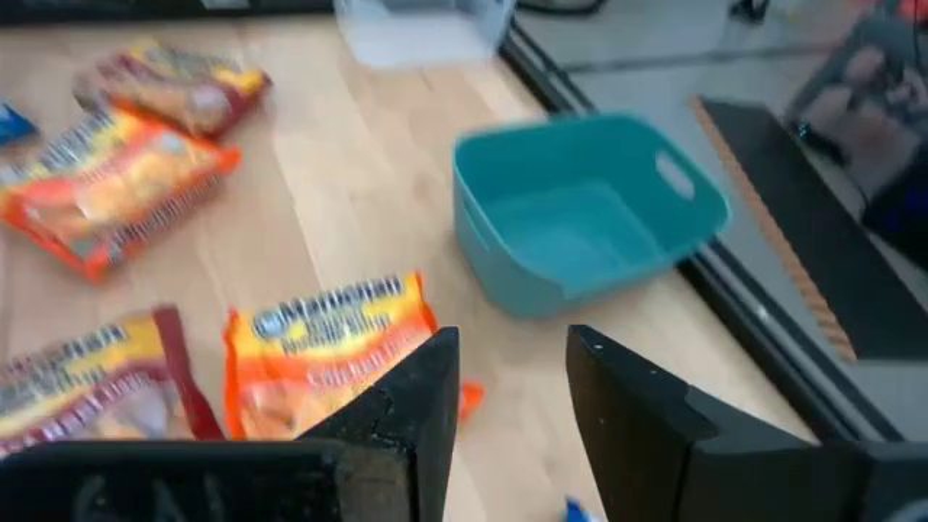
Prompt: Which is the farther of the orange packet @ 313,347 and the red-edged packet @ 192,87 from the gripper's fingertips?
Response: The red-edged packet

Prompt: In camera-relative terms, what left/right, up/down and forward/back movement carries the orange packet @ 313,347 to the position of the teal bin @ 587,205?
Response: Right 21 cm; up 11 cm; forward 16 cm

